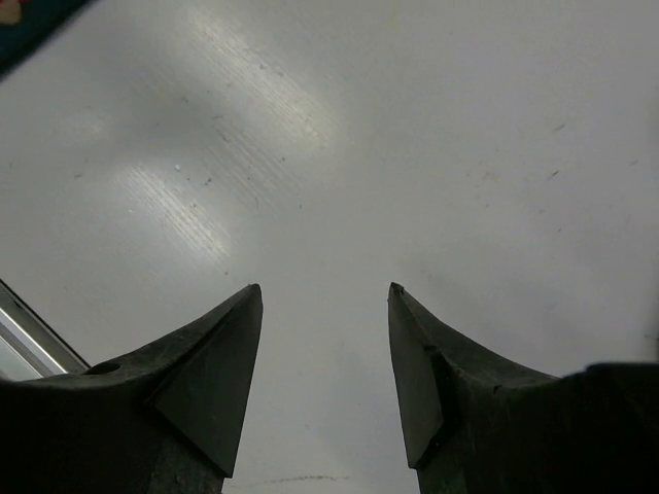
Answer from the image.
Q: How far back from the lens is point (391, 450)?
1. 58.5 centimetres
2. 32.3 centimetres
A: 2.
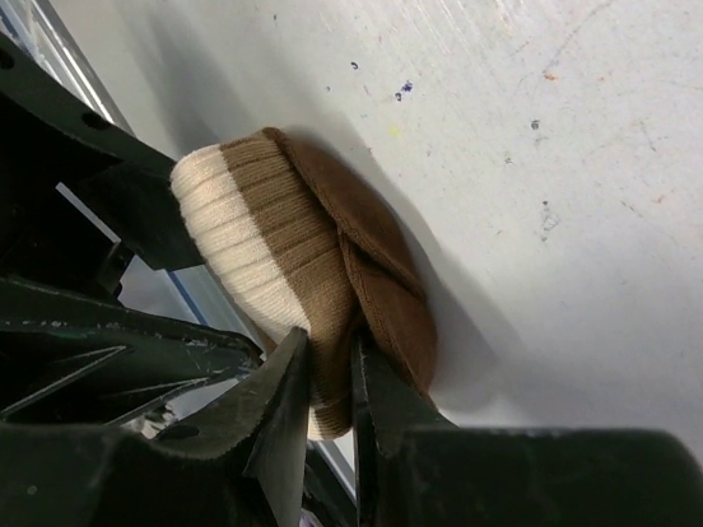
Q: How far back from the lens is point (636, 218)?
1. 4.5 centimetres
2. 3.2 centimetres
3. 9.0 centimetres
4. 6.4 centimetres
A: 3.
